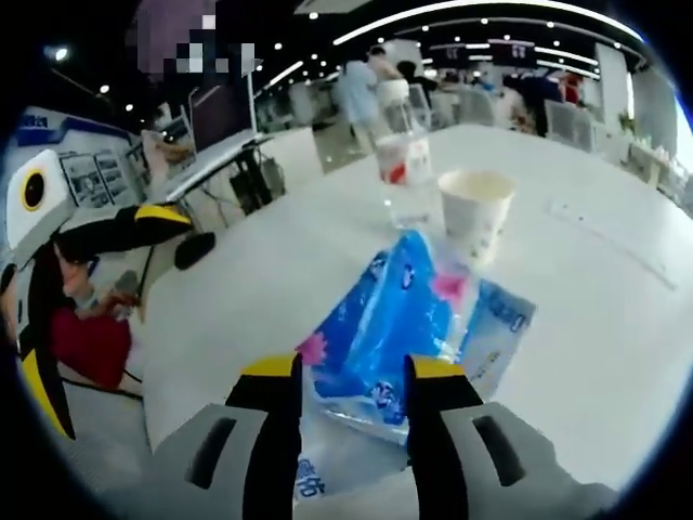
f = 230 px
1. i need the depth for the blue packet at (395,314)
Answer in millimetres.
roughly 135 mm
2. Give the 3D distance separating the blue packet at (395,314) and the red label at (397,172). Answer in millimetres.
roughly 152 mm
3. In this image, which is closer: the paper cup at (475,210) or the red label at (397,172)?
the paper cup
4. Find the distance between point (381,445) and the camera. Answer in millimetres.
roughly 104 mm
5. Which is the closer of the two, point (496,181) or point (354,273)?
point (496,181)
